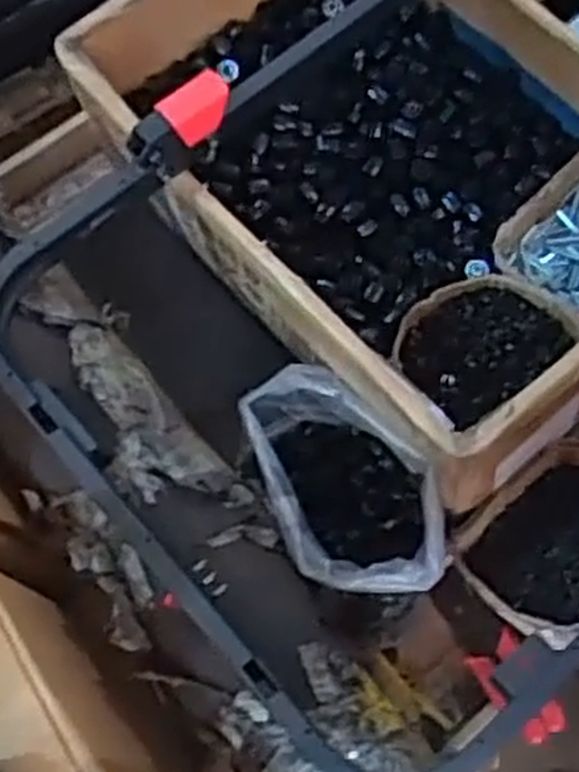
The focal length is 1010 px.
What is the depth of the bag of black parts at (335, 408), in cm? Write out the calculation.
Endpoints: (308, 364), (387, 594)
True size ≈ 19.6 cm
Apparent size = √((387 - 308)² + (594 - 364)²) = 243 px
Distance = focal length · true size / apparent size = 1010 · 19.6 / 243 = 81.5 cm
